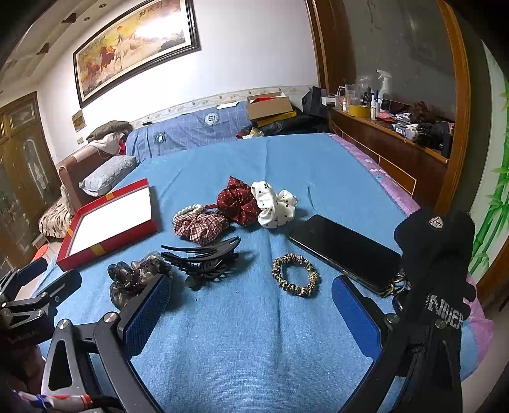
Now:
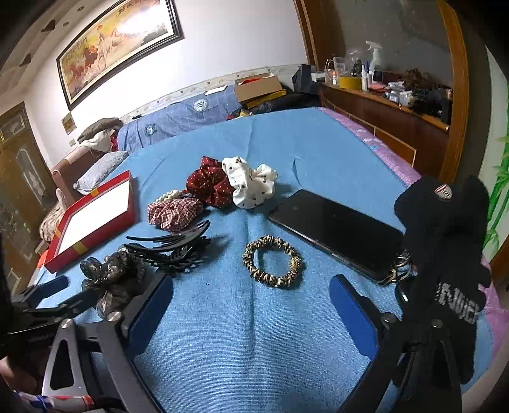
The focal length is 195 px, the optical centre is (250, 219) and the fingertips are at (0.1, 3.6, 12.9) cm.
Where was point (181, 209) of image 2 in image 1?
[209, 224]
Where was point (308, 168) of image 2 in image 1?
[320, 193]
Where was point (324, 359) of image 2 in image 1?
[338, 353]
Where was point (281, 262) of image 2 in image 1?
[301, 276]
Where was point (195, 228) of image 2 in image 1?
[224, 243]
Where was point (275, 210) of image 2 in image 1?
[294, 231]
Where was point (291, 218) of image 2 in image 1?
[309, 239]
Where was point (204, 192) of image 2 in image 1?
[232, 210]
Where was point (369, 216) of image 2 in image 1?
[373, 241]
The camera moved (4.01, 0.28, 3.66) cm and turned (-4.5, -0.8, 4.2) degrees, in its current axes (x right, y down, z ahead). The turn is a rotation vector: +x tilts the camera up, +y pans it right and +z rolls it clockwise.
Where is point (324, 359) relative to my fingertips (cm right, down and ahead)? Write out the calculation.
Same point in image 1: (338, 353)
Lens distortion: too large to triangulate
Estimated depth ≈ 12.0 cm
Right of the camera ≈ 6.1 cm
Down from the camera ≈ 11.5 cm
From the fingertips = (right, down, depth) − fingertips = (6.1, 11.5, 12.0) − (0.1, 3.6, 12.9) = (6.0, 7.9, -0.9) cm
If I closed now, would that point be between the fingertips? no
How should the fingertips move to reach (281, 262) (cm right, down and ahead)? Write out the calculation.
Same point in image 1: (301, 276)
Lens distortion: too large to triangulate
Estimated depth ≈ 20.4 cm
Right of the camera ≈ 3.3 cm
Down from the camera ≈ 4.7 cm
From the fingertips = (right, down, depth) − fingertips = (3.3, 4.7, 20.4) − (0.1, 3.6, 12.9) = (3.2, 1.1, 7.5) cm
If I closed now, would that point be between the fingertips? no
